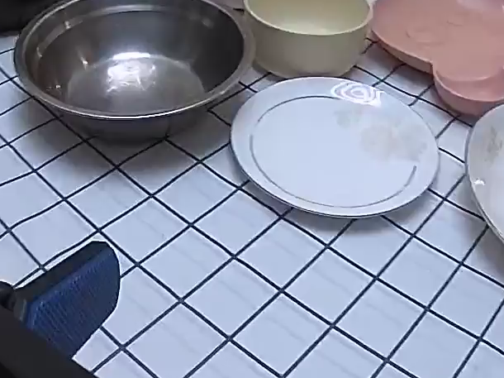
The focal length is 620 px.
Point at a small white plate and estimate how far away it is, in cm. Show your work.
Position in the image: (335, 146)
Edge pixels: (231, 132), (437, 162)
Size in the image = sqrt((437 - 231)**2 + (162 - 132)**2) = 208 px
True size ~ 15.4 cm
Distance from the camera = focal length * true size / size in the image = 620 * 15.4 / 208 = 45.9 cm
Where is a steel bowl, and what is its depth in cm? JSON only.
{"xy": [124, 64], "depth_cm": 51.9}
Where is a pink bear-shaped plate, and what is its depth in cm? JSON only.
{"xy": [458, 31], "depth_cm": 63.4}
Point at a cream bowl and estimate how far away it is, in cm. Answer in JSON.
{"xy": [316, 42], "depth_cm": 49.8}
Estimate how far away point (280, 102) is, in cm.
50.2
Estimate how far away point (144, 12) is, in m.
0.527
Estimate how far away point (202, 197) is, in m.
0.414
